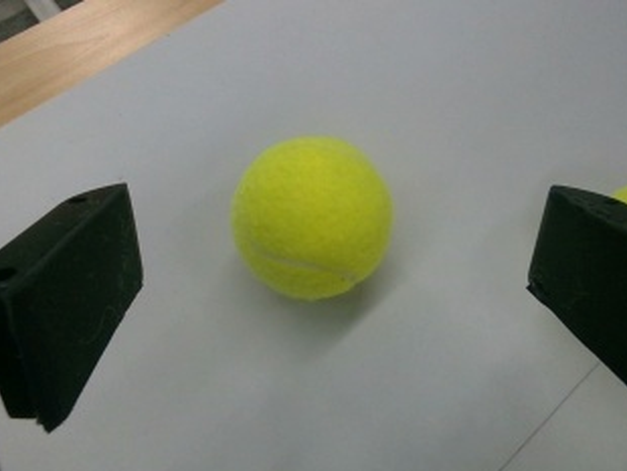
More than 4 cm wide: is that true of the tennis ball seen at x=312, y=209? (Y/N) Y
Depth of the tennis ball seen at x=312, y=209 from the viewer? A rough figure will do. Around 15 cm.
